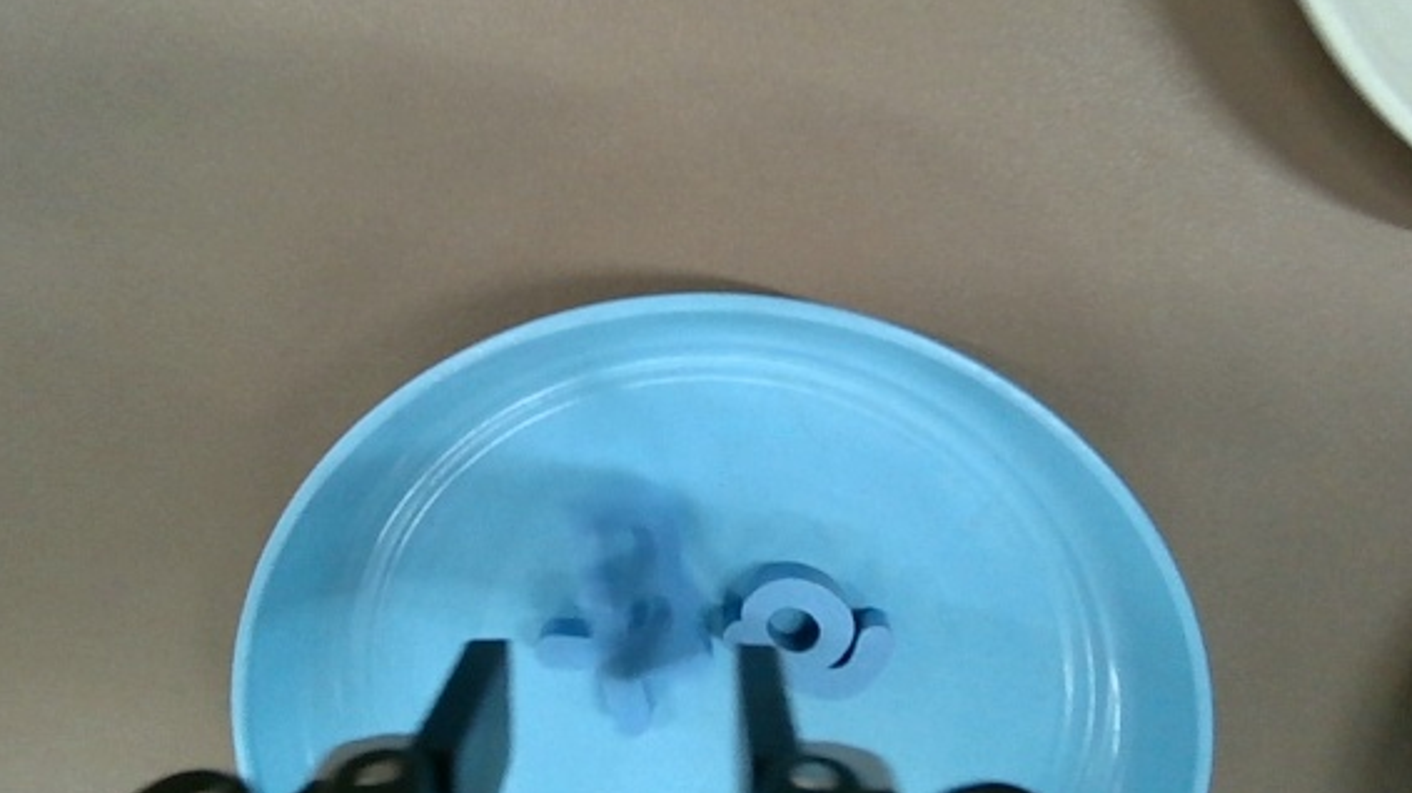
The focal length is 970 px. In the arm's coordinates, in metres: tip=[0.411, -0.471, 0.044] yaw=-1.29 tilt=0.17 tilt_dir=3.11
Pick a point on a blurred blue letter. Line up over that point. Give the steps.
Blurred blue letter: at (624, 614)
Spot straight below the gripper: (642, 602)
Offset right in the image ≈ -0.004 m
Offset up in the image ≈ -0.002 m
Image right, in the arm's axes = (cos(yaw), sin(yaw)) = (cos(-1.29), sin(-1.29)) = (0.277, -0.961)
Image up, in the arm's axes = (-sin(yaw), cos(yaw)) = (0.961, 0.277)
Move = offset right × image right + offset up × image up = -0.004 × (0.277, -0.961) + (-0.002) × (0.961, 0.277) = (-0.003, 0.003) m
New position = tip + move = (0.411, -0.471) + (-0.003, 0.003) = (0.408, -0.468) m
Distance to move = √((-0.003)² + 0.003²) = 0.004 m
Lined up already (within 0.02 m)? 0.004 < 0.02, so yes
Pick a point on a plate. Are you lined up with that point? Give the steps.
Plate: at (425, 499)
Spot straight below the gripper: (642, 602)
Offset right in the image ≈ -0.044 m
Offset up in the image ≈ 0.025 m
Image right, in the arm's axes = (cos(yaw), sin(yaw)) = (cos(-1.29), sin(-1.29)) = (0.277, -0.961)
Image up, in the arm's axes = (-sin(yaw), cos(yaw)) = (0.961, 0.277)
Move = offset right × image right + offset up × image up = -0.044 × (0.277, -0.961) + 0.025 × (0.961, 0.277) = (0.012, 0.049) m
New position = tip + move = (0.411, -0.471) + (0.012, 0.049) = (0.423, -0.422) m
Distance to move = √(0.012² + 0.049²) = 0.050 m
Lined up (within 0.02 m)? 0.050 ≥ 0.02, so no
